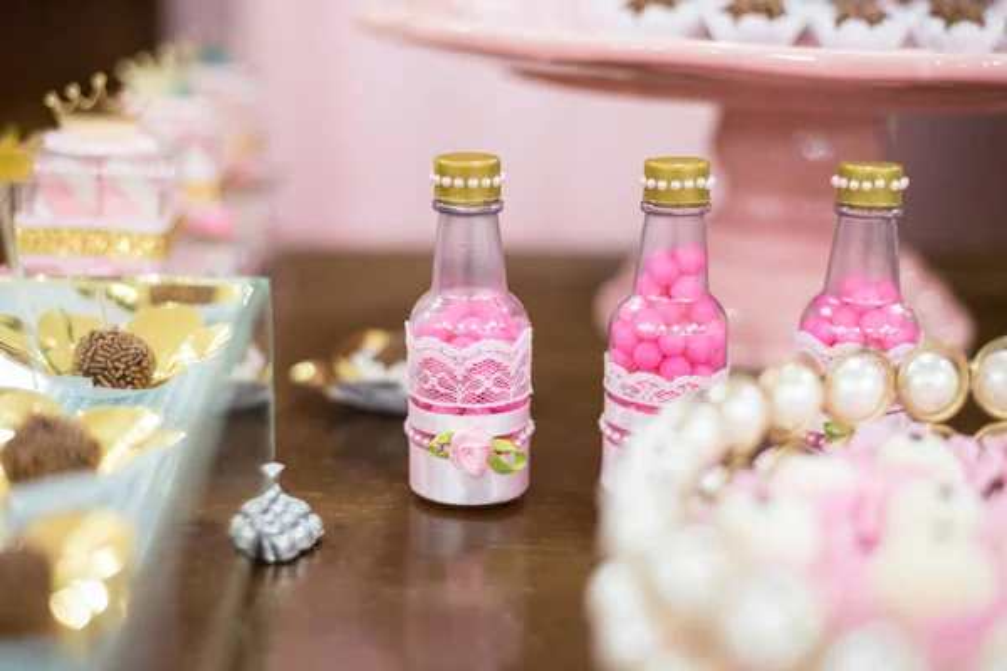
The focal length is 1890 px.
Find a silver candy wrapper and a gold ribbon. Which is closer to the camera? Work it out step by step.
Silver candy wrapper: pixel (276, 524), depth ≈ 56.3 cm
Gold ribbon: pixel (94, 242), depth ≈ 66.5 cm
Comparison: 56.3 < 66.5
Closer: silver candy wrapper
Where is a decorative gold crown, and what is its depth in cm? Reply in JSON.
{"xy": [93, 111], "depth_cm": 69.0}
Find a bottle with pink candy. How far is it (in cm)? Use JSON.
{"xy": [469, 351], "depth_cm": 57.9}
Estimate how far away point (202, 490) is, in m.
0.556
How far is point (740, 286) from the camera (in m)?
0.742
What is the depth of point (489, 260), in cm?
60.0
